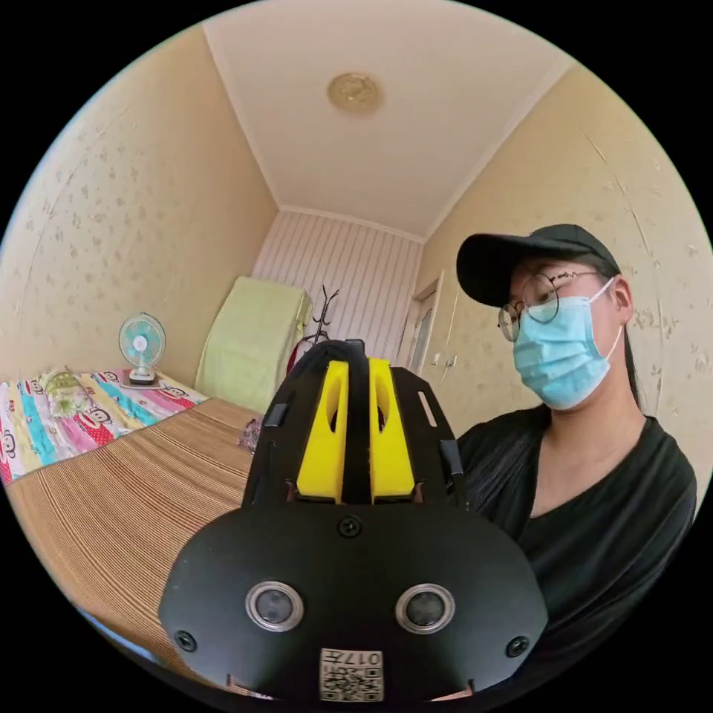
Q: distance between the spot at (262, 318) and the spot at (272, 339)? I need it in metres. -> 0.28 m.
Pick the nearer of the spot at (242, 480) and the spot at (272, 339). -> The spot at (242, 480).
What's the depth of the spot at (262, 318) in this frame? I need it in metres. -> 2.16 m.
